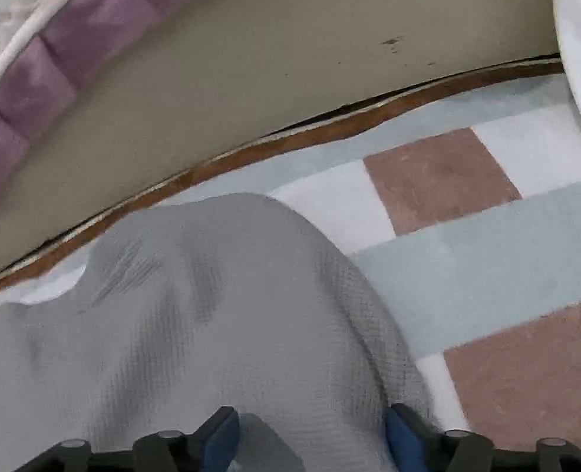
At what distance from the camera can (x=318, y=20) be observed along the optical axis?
23.7 cm

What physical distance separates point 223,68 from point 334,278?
0.508ft

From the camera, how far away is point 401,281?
0.195 metres

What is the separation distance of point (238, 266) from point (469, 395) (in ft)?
0.357

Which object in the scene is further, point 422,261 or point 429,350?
point 422,261

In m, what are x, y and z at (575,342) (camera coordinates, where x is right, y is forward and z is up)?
(0.115, 0.148, -0.038)

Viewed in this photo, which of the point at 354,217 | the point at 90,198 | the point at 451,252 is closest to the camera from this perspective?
the point at 451,252

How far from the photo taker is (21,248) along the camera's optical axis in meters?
0.320

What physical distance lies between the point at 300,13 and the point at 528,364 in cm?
21.4

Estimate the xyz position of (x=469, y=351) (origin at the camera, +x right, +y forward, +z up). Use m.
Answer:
(0.072, 0.163, -0.045)

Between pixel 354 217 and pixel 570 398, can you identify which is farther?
pixel 354 217

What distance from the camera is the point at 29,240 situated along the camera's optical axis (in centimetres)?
31.6

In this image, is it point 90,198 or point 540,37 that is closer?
point 540,37

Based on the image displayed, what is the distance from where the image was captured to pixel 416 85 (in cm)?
28.3

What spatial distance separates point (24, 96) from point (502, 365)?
286 millimetres

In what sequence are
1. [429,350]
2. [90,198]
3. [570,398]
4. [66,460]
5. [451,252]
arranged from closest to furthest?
[66,460], [570,398], [429,350], [451,252], [90,198]

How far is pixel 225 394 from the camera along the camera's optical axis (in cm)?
15.5

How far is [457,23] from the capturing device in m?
0.245

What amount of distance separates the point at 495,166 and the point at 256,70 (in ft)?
0.486

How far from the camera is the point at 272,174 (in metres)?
0.273

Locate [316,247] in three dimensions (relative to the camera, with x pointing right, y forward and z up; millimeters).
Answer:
(10, 177, -4)

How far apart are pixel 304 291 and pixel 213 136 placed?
0.162m

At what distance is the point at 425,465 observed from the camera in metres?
0.088
